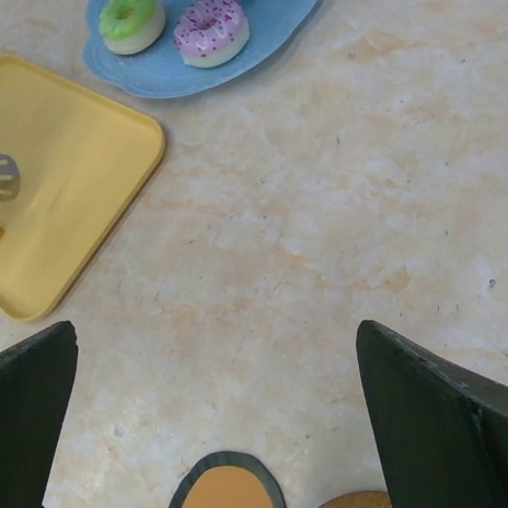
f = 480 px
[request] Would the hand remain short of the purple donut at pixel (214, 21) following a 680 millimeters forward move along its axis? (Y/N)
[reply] N
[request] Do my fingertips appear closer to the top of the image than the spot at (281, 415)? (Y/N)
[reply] Y.
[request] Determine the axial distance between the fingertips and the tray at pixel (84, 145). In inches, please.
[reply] 12.4 inches along the approach axis.
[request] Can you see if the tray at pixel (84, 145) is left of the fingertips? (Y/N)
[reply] Y
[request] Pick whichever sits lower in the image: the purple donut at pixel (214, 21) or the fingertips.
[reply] The fingertips are lower in the image.
